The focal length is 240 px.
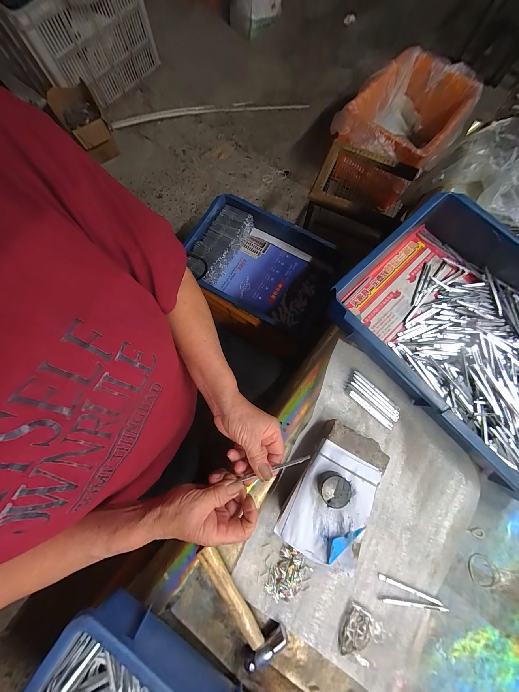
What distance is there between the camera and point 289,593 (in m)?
0.33

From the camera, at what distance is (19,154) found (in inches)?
5.51

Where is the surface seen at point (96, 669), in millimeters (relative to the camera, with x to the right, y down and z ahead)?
(-196, 389, 286)

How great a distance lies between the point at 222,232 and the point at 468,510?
769 mm

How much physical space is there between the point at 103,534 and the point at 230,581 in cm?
18.9

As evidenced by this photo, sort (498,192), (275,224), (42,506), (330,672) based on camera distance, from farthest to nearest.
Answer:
(275,224) > (498,192) > (330,672) > (42,506)

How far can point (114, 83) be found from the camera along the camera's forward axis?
0.97m

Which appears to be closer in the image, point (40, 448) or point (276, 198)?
point (40, 448)

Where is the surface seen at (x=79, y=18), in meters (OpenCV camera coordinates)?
(-0.589, -1.073, 0.778)

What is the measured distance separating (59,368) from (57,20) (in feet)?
4.30

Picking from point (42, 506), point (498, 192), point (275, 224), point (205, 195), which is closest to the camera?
point (42, 506)

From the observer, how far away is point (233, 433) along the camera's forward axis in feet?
0.95

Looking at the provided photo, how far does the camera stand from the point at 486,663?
0.31m

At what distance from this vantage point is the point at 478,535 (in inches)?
13.48

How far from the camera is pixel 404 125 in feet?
3.37

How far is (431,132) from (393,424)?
1.23 m

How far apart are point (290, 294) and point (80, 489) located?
0.61 m

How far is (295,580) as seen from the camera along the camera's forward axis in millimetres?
333

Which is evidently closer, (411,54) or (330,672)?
(330,672)

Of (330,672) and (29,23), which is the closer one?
(330,672)

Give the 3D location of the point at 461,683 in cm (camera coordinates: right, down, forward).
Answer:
(26.1, 43.7, 30.7)

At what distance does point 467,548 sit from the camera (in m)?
0.34

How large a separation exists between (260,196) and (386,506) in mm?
1151
